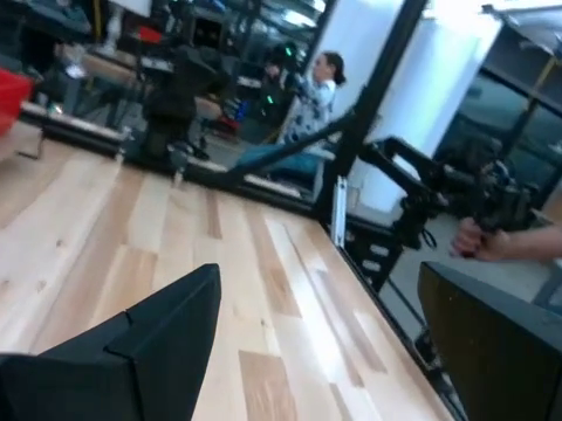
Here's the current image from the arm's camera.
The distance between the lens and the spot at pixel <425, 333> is 45.8 cm.
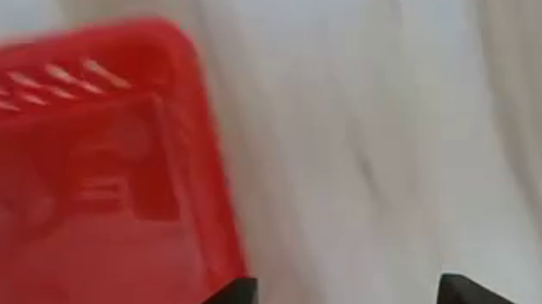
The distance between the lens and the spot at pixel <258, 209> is 17.3 cm.
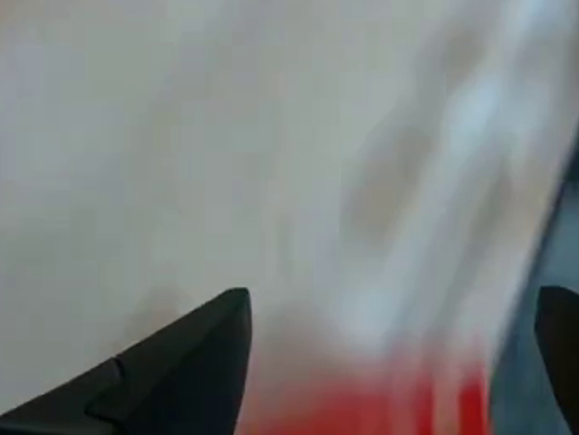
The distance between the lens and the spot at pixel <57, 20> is 16.7 cm.
